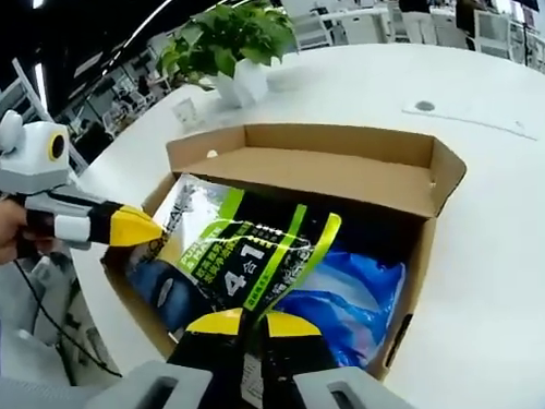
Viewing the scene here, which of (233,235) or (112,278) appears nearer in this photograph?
(233,235)

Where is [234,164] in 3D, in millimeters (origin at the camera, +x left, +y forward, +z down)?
(46, 277, -49)

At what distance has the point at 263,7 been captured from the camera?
0.424 meters

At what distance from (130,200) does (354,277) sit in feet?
1.739

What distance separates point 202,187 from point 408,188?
17.6 centimetres

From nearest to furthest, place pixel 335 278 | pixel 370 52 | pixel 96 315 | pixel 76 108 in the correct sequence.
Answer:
pixel 335 278 < pixel 96 315 < pixel 370 52 < pixel 76 108

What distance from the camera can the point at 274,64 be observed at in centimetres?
88.0

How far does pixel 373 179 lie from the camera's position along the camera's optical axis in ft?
0.634

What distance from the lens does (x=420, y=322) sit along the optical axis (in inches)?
5.84

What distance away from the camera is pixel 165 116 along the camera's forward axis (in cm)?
96.6

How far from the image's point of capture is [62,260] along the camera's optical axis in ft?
4.501

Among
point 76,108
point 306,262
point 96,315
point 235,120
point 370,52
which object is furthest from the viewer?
point 76,108

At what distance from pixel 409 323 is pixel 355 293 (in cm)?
4.7

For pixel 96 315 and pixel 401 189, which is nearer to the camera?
pixel 401 189

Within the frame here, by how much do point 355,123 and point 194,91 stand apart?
1058 mm

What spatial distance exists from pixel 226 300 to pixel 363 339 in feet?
0.290

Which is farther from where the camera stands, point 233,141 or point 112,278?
point 233,141

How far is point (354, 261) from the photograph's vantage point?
0.516 ft

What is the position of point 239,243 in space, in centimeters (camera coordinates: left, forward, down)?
(2.1, 14.4, 2.5)

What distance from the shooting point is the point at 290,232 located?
134mm

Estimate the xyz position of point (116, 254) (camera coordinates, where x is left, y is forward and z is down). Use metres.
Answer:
(0.178, 0.216, 0.059)

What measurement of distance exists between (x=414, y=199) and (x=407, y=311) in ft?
0.279

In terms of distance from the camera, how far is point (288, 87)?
1.960ft
